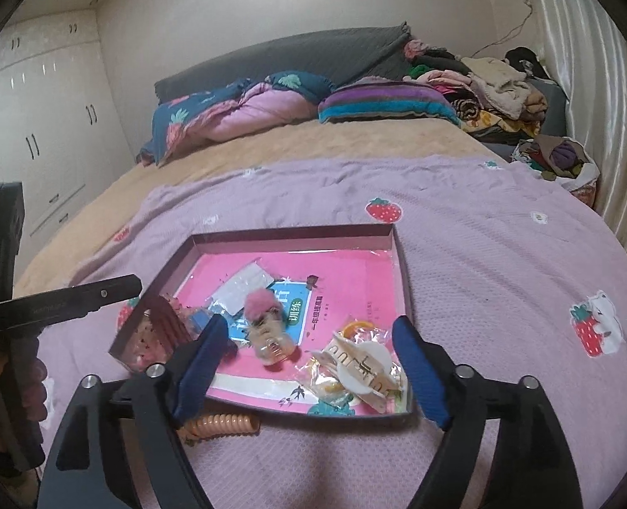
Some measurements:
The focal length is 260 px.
[request] the camera and point <179, 253> more than 0.16 metres apart?
1. Yes 2. No
[reply] 1.
[request] Tell me the distance from the viewpoint to point <382, 429>.
1. 0.16 metres 2. 0.30 metres
[reply] 1.
[request] Would point <216, 258> be more than 0.3 metres from the camera in this shot?
1. No 2. Yes
[reply] 2.
[request] How far from the camera would you say point <133, 248> is?
1. 0.69 metres 2. 0.41 metres
[reply] 2.
[request] Please tell me the depth of point <225, 315> as seen from the camera.
1. 0.19 metres 2. 0.27 metres 3. 0.55 metres 4. 0.39 metres
[reply] 2.
[request] Which is nearer to the camera, would you say: point <157, 118> or point <416, 245>?
1. point <157, 118> 2. point <416, 245>
[reply] 2.
